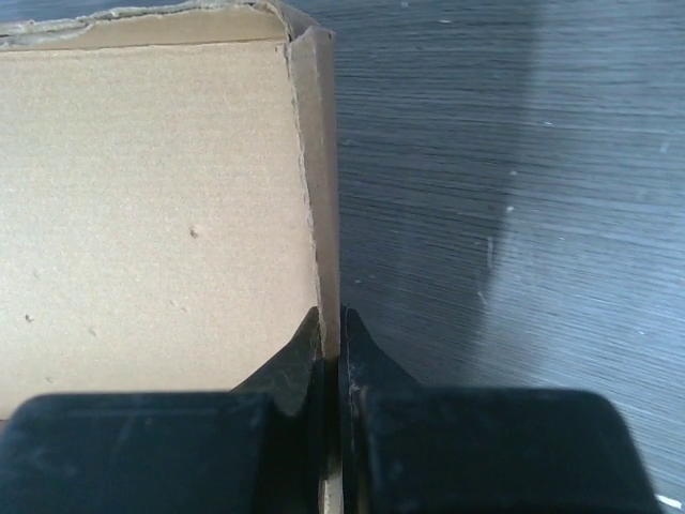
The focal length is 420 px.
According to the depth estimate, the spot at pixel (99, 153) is 15.1 centimetres from the camera.
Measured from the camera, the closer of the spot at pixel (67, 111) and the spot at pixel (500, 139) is the spot at pixel (67, 111).
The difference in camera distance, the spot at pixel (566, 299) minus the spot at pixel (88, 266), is 3.1 centimetres.
